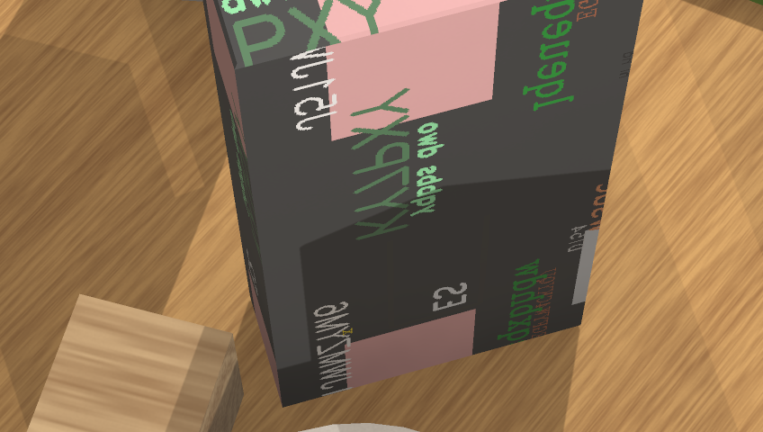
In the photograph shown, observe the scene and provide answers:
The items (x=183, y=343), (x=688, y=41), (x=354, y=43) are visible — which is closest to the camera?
(x=354, y=43)

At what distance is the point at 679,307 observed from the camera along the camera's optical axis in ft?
1.889

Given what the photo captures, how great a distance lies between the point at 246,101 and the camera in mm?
413

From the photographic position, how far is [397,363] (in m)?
0.558

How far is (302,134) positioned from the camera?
16.99 inches

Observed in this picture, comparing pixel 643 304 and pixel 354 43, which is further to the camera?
pixel 643 304

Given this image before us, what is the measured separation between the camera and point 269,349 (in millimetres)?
549

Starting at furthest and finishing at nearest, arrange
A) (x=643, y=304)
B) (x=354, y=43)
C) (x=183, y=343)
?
1. (x=643, y=304)
2. (x=183, y=343)
3. (x=354, y=43)

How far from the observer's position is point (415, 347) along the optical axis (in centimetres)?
55.2

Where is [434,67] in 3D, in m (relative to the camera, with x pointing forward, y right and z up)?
(0.423, 0.011, 0.031)

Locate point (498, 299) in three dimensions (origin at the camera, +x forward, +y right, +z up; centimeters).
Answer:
(53.9, 3.1, -2.2)

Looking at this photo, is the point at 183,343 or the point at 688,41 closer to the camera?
the point at 183,343

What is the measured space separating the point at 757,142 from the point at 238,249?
0.513 feet

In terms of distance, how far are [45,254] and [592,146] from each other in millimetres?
185

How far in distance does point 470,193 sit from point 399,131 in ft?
0.138

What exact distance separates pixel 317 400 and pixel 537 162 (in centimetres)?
12.2

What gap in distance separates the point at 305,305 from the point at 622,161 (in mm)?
133

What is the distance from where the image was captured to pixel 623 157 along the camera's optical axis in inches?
23.54

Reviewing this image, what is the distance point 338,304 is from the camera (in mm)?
513

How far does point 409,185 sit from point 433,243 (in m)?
0.034

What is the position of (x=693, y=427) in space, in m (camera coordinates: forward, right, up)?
(0.559, 0.086, -0.059)

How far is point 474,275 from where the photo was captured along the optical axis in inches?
20.54

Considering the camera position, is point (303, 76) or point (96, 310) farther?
point (96, 310)
